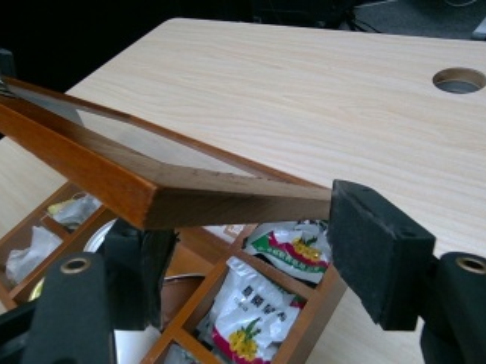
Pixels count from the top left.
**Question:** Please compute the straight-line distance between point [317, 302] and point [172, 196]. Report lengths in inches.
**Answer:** approximately 6.2 inches

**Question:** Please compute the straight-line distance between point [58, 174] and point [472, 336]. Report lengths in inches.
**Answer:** approximately 17.7 inches

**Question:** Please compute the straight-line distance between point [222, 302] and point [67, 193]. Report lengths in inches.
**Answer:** approximately 7.8 inches

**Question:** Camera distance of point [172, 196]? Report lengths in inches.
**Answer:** approximately 2.4 inches

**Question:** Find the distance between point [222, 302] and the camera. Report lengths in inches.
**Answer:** approximately 8.6 inches

